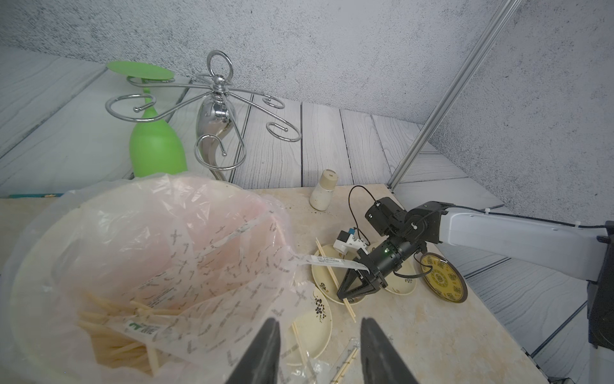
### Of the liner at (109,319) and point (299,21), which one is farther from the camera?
Point (299,21)

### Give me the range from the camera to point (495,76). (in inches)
24.8 inches

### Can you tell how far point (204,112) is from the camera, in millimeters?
297 millimeters

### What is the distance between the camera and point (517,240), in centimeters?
30.7 centimeters

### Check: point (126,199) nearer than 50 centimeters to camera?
Yes

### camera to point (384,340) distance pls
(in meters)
0.077 meters

